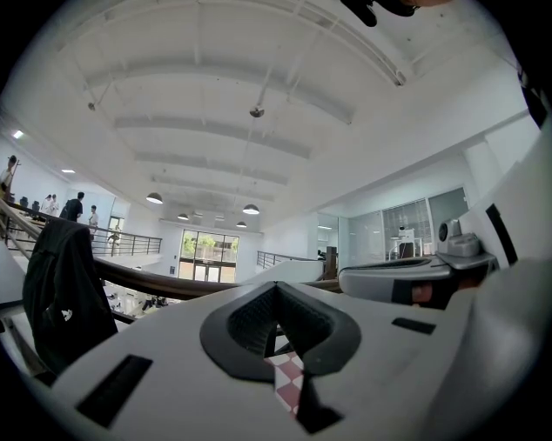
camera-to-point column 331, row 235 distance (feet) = 13.4
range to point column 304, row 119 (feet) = 7.4
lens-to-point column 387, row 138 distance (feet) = 4.5
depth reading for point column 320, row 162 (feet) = 9.3
